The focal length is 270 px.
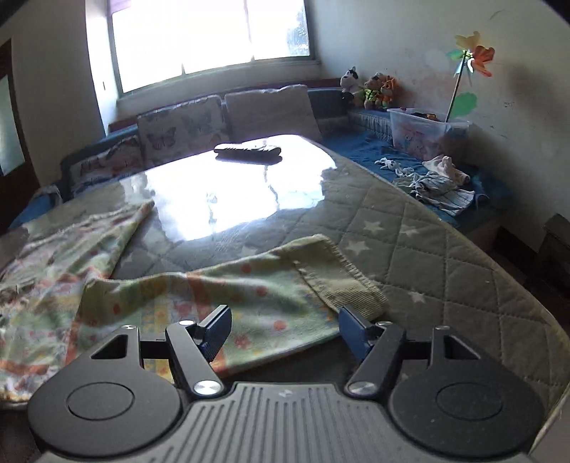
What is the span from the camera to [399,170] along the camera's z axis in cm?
110.3

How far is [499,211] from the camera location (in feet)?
2.83

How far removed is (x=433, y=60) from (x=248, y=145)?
1.41 metres

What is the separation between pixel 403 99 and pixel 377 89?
0.23m

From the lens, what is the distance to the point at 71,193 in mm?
1386

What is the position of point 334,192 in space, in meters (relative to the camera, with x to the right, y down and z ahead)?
(0.064, -0.069, 0.330)

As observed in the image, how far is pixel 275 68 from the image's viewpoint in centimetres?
222.0

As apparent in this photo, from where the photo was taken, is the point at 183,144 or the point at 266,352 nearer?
the point at 266,352

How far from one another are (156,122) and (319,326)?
1.82 m

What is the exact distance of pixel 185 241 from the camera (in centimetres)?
27.5

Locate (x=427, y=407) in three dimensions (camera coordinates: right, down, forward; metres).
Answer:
(0.031, 0.035, 0.044)

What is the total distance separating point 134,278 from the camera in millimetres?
233

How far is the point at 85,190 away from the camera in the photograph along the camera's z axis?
1.34 m

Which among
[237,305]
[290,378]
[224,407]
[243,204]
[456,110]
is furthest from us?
[456,110]

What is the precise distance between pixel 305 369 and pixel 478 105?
1.48m

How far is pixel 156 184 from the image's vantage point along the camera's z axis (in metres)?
0.45

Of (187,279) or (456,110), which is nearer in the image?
(187,279)

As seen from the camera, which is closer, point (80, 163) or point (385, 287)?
point (385, 287)

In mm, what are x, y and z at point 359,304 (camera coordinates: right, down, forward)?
(50, 39, 170)

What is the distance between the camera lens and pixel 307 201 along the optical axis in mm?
317

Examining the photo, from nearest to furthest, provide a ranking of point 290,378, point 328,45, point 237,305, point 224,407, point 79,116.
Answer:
point 224,407 → point 290,378 → point 237,305 → point 79,116 → point 328,45

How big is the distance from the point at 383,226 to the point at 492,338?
157mm

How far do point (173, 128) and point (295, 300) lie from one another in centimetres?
173.4
